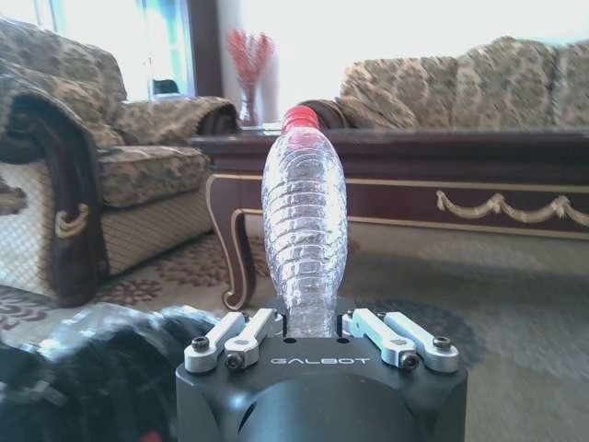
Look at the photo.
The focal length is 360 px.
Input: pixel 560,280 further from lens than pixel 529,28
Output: No.
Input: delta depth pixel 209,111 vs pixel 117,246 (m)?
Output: 0.38 meters.
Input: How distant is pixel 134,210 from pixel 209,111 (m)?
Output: 0.59 meters.
